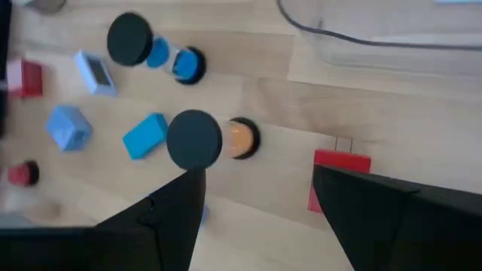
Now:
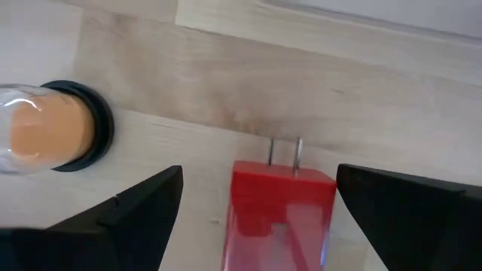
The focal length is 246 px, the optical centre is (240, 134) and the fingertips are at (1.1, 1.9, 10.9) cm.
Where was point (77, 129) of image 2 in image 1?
[248, 137]
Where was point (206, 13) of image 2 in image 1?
[302, 73]
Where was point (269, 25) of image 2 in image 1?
[335, 76]
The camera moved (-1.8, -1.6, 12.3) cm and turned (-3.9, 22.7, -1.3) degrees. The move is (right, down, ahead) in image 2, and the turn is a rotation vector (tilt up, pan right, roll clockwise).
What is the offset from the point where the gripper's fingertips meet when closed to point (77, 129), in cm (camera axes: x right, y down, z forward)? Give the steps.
Match in image 1: (248, 137)
Lens distortion: small
Corrected for the turn = (248, 137) rotated by (3.9, -22.7, 1.3) degrees = (146, 119)
Shift in x = 146 − 77 = 69 px
Pixels from centre = 146 − 240 = -94 px
Depth = (focal length × move right − pixels from centre × move ahead) / shift = (246 × (-1.8) − (-94) × 12.3) / 69 = (-442.8 − (-1156.2)) / 69 = 713.4 / 69 = 10.3 cm
Right of the camera = (x − centre x) × depth / focal length = (77 − 240) × 10.3 / 246 = -6.8 cm
Down from the camera = (y − centre y) × depth / focal length = (129 − 134) × 10.3 / 246 = -0.2 cm
From the fingertips = (right, down, depth) − fingertips = (-6.8, -0.2, 10.3) − (1.1, 1.9, 10.9) = (-7.9, -2.1, -0.6) cm
Between the fingers? no
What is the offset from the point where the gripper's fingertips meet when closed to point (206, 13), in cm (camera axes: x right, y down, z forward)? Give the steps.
Match in image 1: (302, 73)
Lens distortion: small
Corrected for the turn = (302, 73) rotated by (3.9, -22.7, 1.3) degrees = (205, 56)
Shift in y = 56 − 13 = 43 px
Pixels from centre = 56 − 134 = -78 px
Depth = (focal length × move down − pixels from centre × move ahead) / shift = (246 × (-1.6) − (-78) × 12.3) / 43 = (-393.6 − (-959.4)) / 43 = 565.8 / 43 = 13.2 cm
Right of the camera = (x − centre x) × depth / focal length = (206 − 240) × 13.2 / 246 = -1.8 cm
Down from the camera = (y − centre y) × depth / focal length = (13 − 134) × 13.2 / 246 = -6.5 cm
From the fingertips = (right, down, depth) − fingertips = (-1.8, -6.5, 13.2) − (1.1, 1.9, 10.9) = (-2.9, -8.4, 2.3) cm
Between the fingers? no
